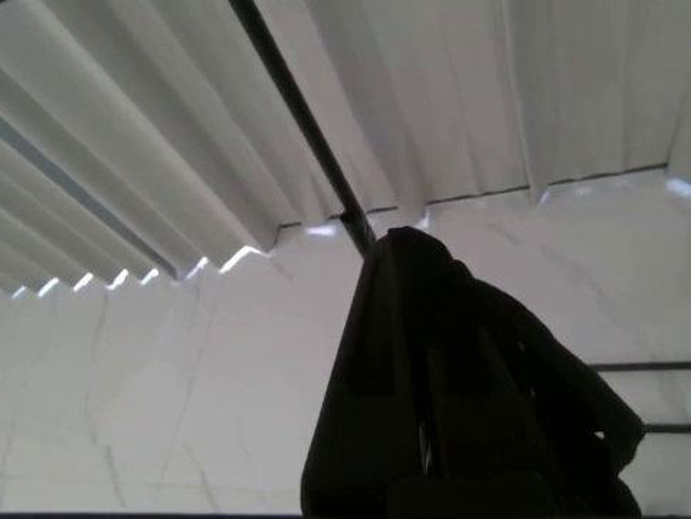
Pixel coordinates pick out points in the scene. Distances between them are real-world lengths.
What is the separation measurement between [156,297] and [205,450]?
677mm

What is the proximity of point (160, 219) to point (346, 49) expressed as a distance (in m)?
0.901

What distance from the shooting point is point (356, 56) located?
117.0 centimetres

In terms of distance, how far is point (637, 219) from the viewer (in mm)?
1294

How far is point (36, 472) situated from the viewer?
1.533m

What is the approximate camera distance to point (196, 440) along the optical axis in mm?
1391

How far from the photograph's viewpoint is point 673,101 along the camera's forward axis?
1173 mm

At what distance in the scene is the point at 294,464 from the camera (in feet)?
4.036

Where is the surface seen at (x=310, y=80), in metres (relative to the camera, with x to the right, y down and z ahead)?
(-0.091, -0.468, 1.231)

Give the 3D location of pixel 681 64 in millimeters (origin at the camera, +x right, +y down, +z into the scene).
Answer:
(804, -467, 1086)

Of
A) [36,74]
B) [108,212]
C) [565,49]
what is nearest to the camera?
[565,49]

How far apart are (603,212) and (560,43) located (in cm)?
51.3

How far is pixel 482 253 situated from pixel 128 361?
1.266 m

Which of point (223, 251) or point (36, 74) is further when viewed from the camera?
point (223, 251)

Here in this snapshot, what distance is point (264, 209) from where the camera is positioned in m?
1.704

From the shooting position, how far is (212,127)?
1.435 m

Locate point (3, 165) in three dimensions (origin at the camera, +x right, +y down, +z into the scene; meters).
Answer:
(-1.037, -0.287, 1.451)

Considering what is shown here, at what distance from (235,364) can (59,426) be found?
2.210ft

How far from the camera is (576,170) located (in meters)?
1.408

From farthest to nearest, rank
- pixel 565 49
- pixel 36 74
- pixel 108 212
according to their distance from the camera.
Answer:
pixel 108 212, pixel 36 74, pixel 565 49

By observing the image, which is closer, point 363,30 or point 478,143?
point 363,30

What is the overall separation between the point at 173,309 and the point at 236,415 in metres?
0.542

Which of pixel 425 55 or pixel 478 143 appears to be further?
pixel 478 143
